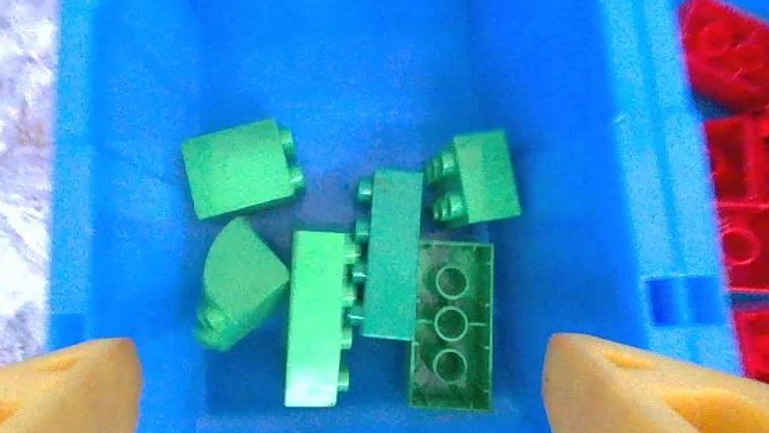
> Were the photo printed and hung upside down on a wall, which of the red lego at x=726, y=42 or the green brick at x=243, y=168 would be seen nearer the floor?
the red lego
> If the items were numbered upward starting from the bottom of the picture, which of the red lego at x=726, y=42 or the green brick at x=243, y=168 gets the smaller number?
the green brick
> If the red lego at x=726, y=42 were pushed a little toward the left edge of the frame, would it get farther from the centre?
no
